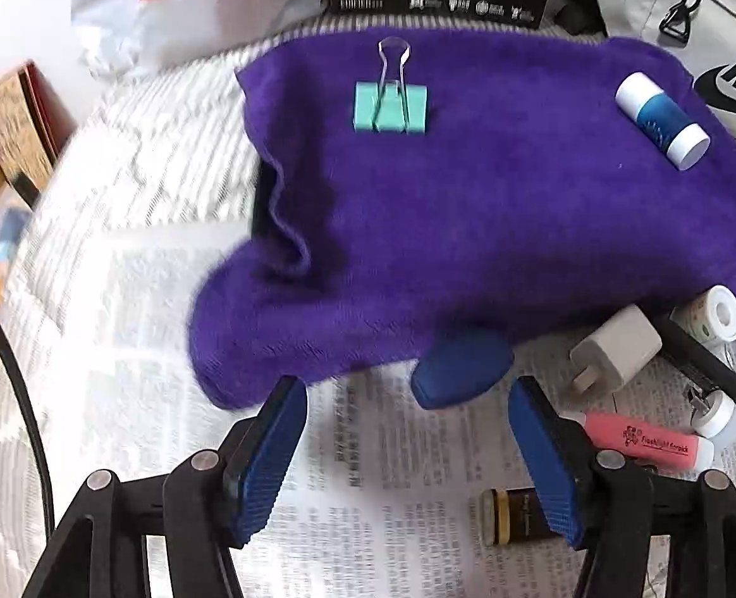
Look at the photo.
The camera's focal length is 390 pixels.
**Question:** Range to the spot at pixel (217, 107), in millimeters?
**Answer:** ~242 millimeters

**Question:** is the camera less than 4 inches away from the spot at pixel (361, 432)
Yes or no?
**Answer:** no

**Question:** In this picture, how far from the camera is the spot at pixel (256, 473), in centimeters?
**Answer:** ~7.8 centimeters

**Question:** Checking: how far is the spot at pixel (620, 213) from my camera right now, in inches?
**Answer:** ~7.2 inches

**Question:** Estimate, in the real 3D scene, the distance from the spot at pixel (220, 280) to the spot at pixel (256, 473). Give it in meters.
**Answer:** ~0.076 meters

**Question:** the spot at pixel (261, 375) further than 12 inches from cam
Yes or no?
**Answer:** no

